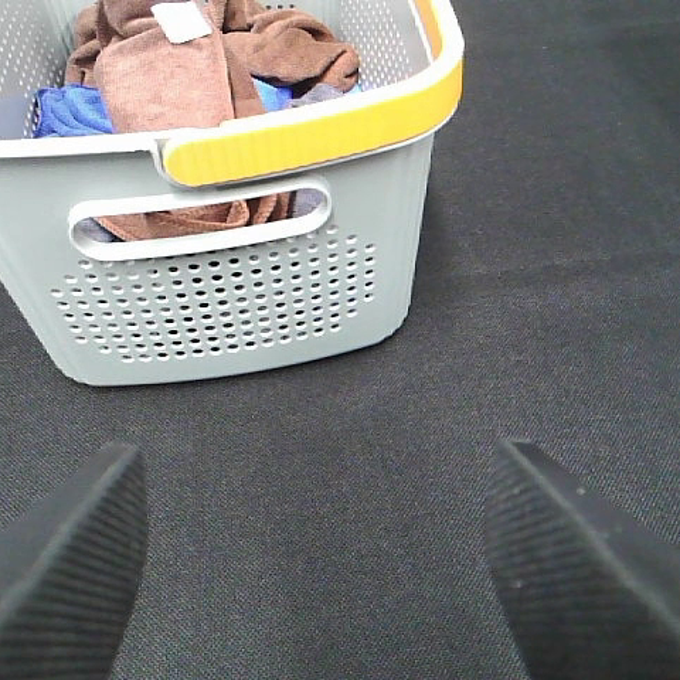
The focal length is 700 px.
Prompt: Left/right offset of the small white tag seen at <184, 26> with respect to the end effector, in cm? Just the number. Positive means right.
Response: -8.2

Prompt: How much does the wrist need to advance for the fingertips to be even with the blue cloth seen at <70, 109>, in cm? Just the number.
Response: 40.9

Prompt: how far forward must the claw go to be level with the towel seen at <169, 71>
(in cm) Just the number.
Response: 38.9

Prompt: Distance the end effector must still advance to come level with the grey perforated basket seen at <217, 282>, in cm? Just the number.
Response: 24.0

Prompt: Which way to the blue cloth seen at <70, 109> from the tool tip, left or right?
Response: left

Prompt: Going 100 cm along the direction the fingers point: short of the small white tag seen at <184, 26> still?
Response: No

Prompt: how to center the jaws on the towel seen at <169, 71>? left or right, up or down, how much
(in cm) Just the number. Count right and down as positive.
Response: -9.0, -5.4

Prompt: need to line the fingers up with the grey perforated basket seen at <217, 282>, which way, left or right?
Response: left

